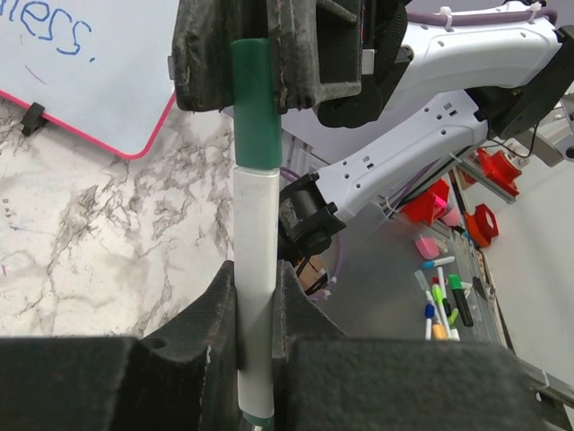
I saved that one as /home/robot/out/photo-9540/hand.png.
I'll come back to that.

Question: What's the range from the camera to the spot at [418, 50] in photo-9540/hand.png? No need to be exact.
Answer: 29 cm

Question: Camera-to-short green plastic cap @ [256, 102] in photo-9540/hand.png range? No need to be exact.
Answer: 9 cm

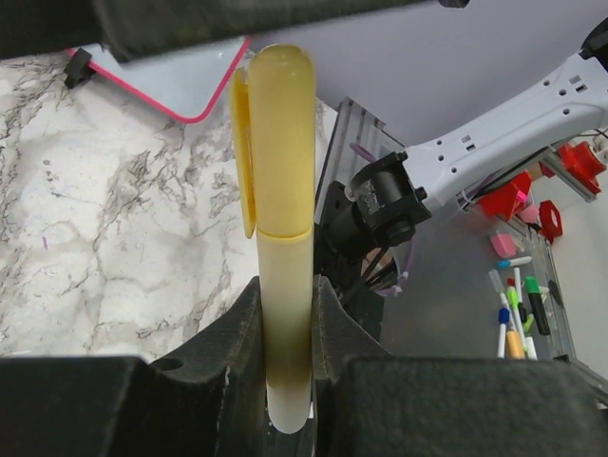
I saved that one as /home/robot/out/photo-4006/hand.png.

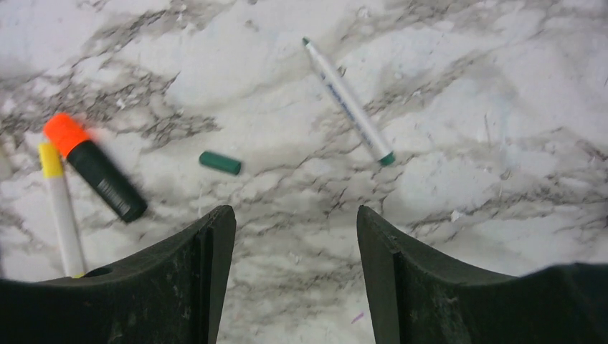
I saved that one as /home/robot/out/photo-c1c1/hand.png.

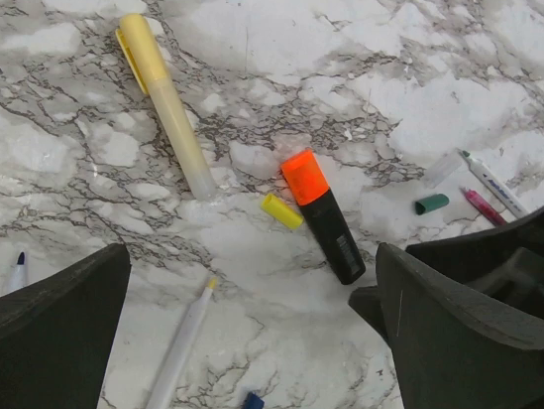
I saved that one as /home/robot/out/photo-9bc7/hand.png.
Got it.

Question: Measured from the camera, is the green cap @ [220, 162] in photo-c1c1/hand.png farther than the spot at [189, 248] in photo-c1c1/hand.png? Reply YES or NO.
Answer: YES

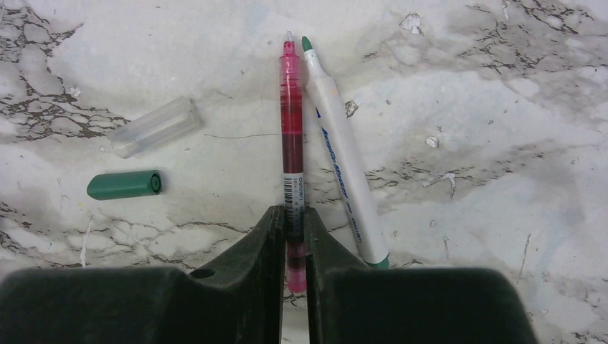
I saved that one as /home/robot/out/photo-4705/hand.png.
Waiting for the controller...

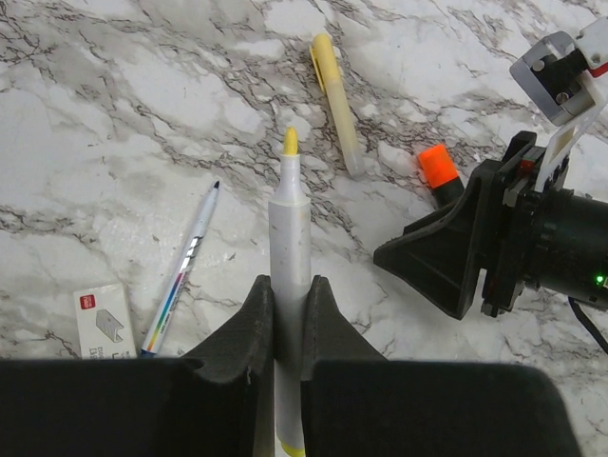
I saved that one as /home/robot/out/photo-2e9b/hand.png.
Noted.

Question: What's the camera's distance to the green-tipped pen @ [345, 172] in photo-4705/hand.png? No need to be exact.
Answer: 14 cm

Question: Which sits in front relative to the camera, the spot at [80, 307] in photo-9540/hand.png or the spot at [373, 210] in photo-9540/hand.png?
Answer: the spot at [80, 307] in photo-9540/hand.png

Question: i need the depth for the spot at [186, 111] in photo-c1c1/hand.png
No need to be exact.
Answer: 25 cm

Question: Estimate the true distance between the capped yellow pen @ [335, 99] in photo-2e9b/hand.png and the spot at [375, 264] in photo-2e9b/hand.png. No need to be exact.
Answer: 14 cm

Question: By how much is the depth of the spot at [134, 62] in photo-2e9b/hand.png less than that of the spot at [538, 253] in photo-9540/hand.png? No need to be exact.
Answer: 218 cm

